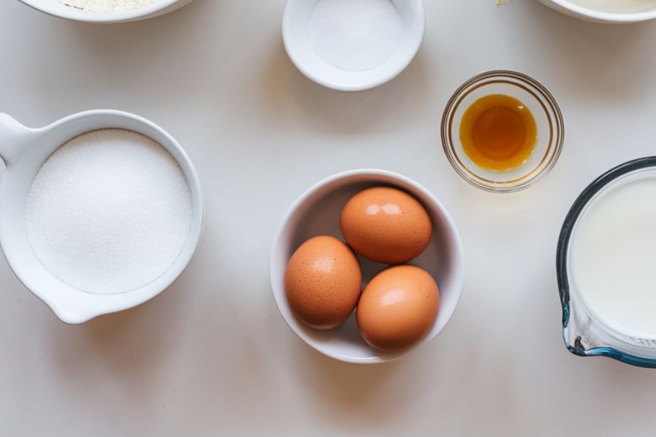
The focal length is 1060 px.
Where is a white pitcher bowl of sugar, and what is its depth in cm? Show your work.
Pixel: (17, 195)
Opposite edges: (4, 112), (139, 301)
Apparent size = sqrt((139 - 4)^2 + (301 - 112)^2) = 232 px
True size: about 13.7 cm
Depth = focal length * true size / apparent size = 1060 * 13.7 / 232 = 62.6 cm
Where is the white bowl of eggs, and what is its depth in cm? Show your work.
Pixel: (367, 267)
Opposite edges: (313, 346), (419, 186)
Apparent size = sqrt((419 - 313)^2 + (346 - 186)^2) = 192 px
True size: about 11.3 cm
Depth = focal length * true size / apparent size = 1060 * 11.3 / 192 = 62.4 cm
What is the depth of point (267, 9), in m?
0.68
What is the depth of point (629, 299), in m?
0.64
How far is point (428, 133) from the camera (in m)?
0.68
